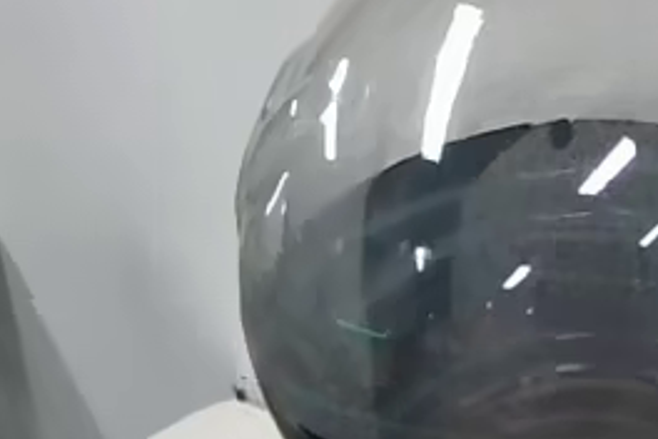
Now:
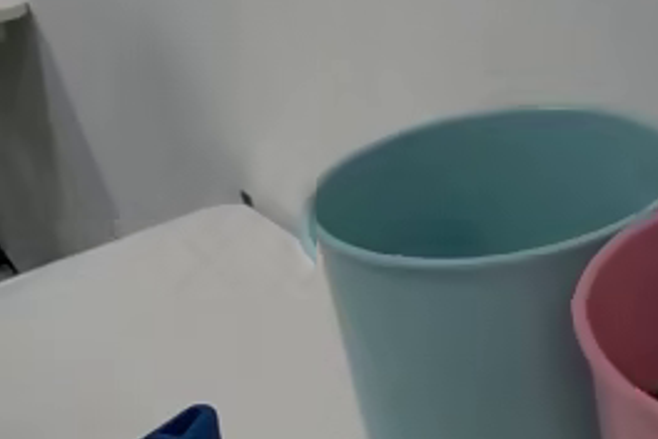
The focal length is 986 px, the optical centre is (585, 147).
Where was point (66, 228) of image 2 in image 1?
out of view
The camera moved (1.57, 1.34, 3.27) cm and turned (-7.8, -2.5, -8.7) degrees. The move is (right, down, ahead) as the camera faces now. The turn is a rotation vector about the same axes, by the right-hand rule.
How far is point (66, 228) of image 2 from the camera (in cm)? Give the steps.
In image 1: out of view, so can't triangulate
Depth ≈ 167.2 cm
